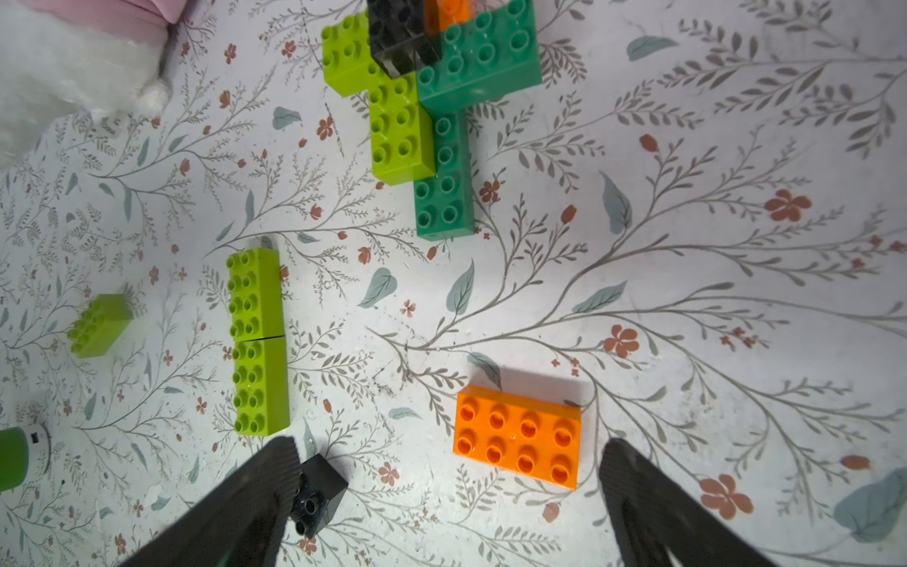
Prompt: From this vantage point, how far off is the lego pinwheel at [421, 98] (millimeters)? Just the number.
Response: 172

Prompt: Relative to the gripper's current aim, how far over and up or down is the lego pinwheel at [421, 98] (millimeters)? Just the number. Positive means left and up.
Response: 17, 92

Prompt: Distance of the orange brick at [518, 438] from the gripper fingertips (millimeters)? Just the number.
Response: 82

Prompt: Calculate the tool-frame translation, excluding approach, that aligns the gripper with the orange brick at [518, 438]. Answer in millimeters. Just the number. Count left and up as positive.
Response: -34, -55

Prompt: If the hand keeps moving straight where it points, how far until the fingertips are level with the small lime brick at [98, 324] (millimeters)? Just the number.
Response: 195

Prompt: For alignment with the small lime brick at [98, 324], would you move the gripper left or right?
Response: left

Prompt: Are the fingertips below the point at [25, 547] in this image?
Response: no

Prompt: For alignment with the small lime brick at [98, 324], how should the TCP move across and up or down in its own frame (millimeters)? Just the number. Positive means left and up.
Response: 351, -91

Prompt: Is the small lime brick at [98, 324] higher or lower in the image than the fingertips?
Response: higher

